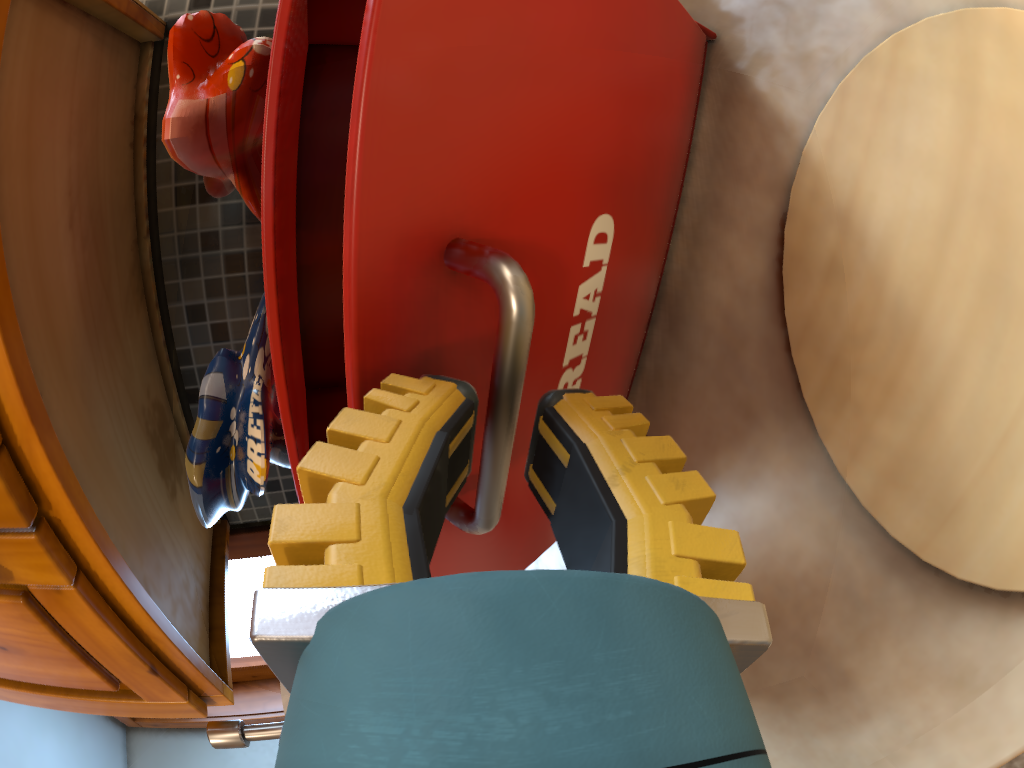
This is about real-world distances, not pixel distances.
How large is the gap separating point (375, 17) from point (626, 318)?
8.36 inches

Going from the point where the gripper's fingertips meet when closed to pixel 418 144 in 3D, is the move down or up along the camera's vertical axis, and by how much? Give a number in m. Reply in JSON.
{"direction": "up", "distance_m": 0.080}

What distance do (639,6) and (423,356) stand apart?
0.178 m

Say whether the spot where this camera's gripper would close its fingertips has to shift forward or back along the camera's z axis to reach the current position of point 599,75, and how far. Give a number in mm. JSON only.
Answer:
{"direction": "forward", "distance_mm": 19}

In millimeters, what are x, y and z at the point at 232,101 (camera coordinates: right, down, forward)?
(-153, -155, 166)

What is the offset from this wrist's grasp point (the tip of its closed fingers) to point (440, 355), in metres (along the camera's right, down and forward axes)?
(-0.021, -0.028, 0.022)

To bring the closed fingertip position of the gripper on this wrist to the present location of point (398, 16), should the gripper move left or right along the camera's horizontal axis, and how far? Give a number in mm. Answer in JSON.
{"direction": "left", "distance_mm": 24}

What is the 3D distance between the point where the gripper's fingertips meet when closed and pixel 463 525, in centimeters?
5.8

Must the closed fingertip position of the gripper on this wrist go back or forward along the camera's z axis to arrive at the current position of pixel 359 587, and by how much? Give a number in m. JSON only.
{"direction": "back", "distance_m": 0.063}

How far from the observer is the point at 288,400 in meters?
0.221

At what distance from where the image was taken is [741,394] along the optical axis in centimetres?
23.5

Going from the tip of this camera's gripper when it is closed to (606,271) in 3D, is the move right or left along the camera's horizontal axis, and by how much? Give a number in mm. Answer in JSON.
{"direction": "right", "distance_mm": 49}

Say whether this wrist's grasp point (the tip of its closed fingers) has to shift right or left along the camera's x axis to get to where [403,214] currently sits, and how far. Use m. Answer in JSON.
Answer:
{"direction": "left", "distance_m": 0.026}

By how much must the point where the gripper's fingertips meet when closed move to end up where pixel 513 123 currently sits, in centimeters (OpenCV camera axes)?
(0.3, -9.9, 0.1)

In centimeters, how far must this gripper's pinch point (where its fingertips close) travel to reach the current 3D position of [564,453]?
2.0

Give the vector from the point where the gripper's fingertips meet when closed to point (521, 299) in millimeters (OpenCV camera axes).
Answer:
(5, -40, -6)

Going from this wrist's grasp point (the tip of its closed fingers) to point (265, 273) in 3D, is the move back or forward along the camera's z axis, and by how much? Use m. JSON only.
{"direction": "forward", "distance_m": 0.066}

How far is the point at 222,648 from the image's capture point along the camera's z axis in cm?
35.5

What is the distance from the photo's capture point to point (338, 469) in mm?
76

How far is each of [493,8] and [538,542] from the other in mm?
309
